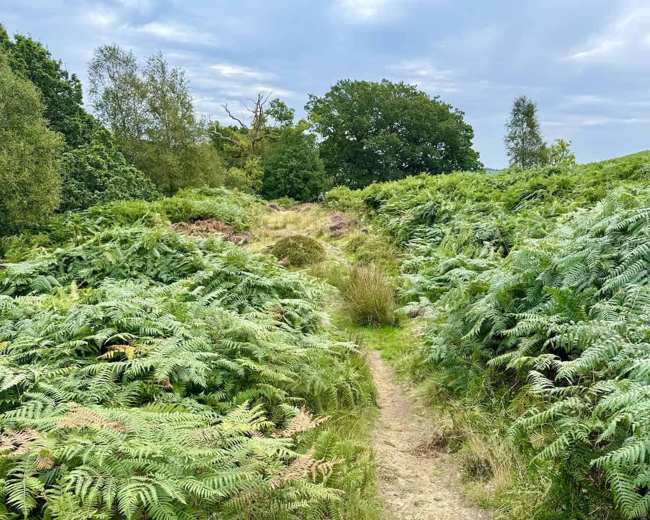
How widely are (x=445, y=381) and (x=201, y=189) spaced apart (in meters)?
18.1

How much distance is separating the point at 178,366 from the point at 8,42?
19.1m

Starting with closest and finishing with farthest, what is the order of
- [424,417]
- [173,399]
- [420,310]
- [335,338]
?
1. [173,399]
2. [424,417]
3. [335,338]
4. [420,310]

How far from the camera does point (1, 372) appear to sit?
9.68 ft

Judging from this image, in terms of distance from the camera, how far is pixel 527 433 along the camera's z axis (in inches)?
126

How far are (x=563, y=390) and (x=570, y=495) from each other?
2.17 ft

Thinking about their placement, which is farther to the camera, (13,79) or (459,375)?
(13,79)

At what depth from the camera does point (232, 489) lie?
90.0 inches

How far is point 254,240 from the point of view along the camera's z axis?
12812mm

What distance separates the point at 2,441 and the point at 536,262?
4877 millimetres

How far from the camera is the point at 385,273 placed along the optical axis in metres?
8.71

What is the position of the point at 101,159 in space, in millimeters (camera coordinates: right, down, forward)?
(-9105, -4112, 17328)

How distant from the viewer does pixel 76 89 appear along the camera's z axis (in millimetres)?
18672

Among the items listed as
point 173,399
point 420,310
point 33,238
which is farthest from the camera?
point 33,238

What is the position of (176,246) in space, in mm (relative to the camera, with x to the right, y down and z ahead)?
(-2490, -234, 7121)

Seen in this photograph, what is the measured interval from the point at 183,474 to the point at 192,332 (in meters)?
1.84

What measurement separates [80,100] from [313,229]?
12.4m

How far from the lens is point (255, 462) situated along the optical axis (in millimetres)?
2469

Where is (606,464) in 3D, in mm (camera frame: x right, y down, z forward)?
(1497, 1086, 2258)

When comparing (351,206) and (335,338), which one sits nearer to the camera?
(335,338)

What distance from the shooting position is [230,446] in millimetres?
2607

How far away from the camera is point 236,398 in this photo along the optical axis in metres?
3.43

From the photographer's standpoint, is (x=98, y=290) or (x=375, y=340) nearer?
(x=98, y=290)
